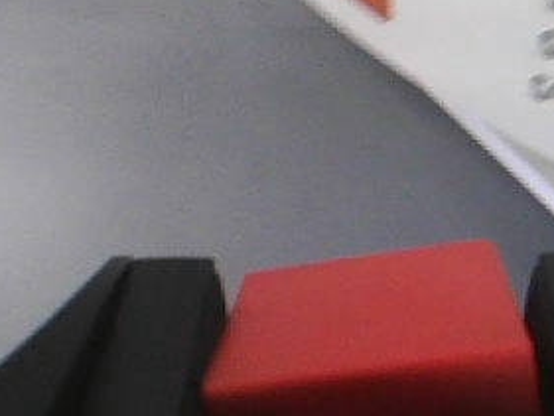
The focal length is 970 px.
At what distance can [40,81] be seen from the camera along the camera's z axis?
4.651 ft

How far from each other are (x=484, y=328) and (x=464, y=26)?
509 mm

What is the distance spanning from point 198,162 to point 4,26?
39.1 cm

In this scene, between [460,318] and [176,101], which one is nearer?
[460,318]

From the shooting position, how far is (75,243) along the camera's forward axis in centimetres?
128.8

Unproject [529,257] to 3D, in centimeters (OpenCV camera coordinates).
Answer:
(31.5, 6.3, 121.1)

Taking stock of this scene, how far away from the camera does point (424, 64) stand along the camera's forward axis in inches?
25.66

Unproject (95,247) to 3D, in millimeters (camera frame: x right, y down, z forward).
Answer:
(-226, 47, 1280)

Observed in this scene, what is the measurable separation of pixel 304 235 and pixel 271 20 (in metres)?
0.36

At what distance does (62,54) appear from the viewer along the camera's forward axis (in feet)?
4.72

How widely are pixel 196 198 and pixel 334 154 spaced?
7.48 inches

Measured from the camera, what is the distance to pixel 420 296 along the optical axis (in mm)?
113

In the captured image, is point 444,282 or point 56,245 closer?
point 444,282

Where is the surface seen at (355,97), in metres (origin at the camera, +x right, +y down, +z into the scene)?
(0.109, -0.153, 1.351)

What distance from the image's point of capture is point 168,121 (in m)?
1.36

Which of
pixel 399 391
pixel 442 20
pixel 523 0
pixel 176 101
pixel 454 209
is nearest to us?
pixel 399 391

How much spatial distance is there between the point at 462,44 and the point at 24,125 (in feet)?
2.97

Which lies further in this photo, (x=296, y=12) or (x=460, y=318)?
(x=296, y=12)

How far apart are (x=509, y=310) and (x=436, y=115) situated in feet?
4.07

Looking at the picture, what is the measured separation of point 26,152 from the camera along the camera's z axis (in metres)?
1.36

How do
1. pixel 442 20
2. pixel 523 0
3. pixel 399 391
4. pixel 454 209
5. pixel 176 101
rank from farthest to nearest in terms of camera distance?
pixel 176 101, pixel 454 209, pixel 442 20, pixel 523 0, pixel 399 391

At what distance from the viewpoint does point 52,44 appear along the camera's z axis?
1.45 metres

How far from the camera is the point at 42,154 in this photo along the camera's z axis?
4.452 ft
